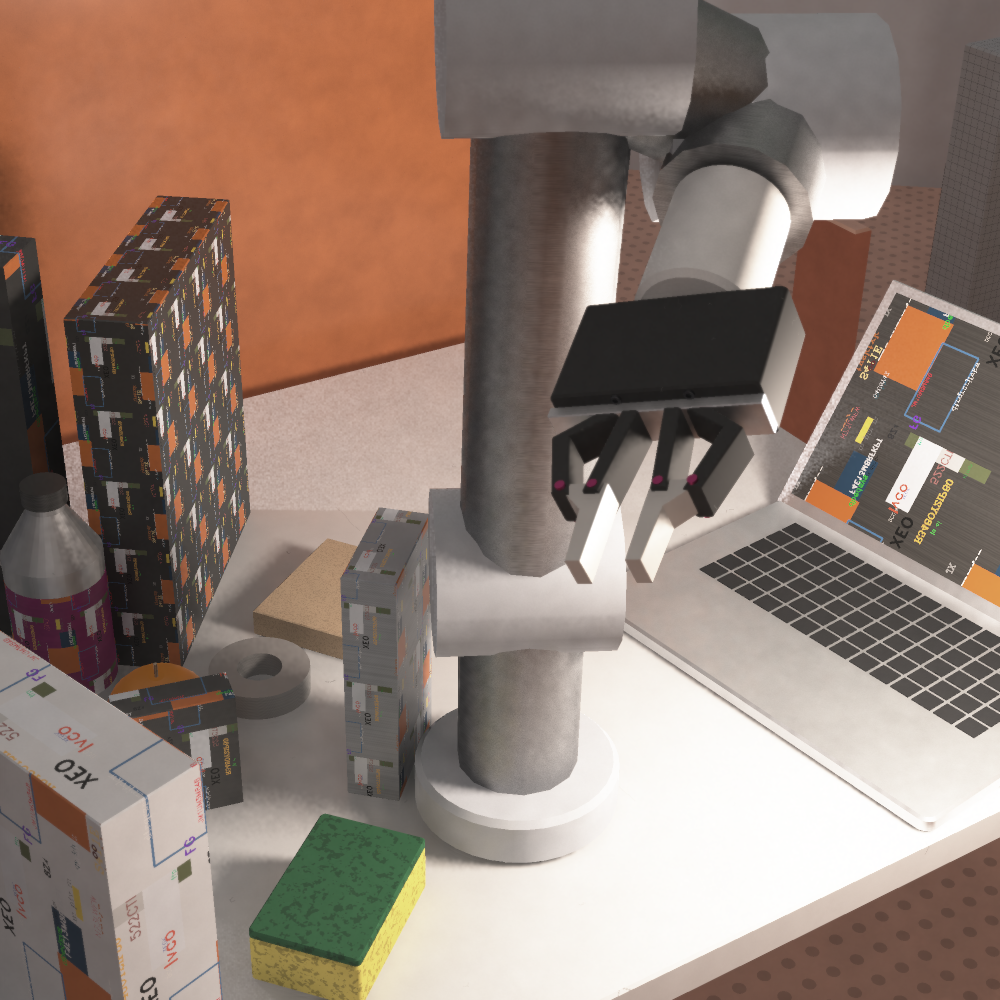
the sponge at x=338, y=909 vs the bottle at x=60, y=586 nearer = The sponge.
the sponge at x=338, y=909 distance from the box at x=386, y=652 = 0.162 metres.
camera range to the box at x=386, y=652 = 1.052 metres.
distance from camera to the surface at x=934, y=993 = 1.835 metres.
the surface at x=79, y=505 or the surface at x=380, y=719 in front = The surface at x=380, y=719.
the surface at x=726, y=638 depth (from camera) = 1.255 metres.
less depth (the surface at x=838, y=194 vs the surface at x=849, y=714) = The surface at x=838, y=194.
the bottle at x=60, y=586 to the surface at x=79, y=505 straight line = 0.308 metres.
